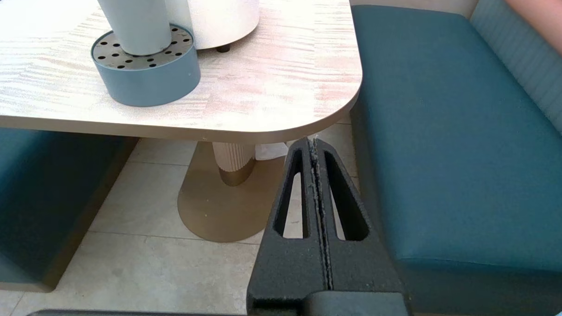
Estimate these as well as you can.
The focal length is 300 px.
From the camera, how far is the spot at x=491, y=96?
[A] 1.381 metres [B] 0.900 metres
B

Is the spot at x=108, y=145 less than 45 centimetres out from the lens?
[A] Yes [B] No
B

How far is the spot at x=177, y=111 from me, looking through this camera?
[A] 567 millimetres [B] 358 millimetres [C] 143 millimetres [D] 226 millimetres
B

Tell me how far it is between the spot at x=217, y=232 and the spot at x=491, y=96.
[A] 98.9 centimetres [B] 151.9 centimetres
A

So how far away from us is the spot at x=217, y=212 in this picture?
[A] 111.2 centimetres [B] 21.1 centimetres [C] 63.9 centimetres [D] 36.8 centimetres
A

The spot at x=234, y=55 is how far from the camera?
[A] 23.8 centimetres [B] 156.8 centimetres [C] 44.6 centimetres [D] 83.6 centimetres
C

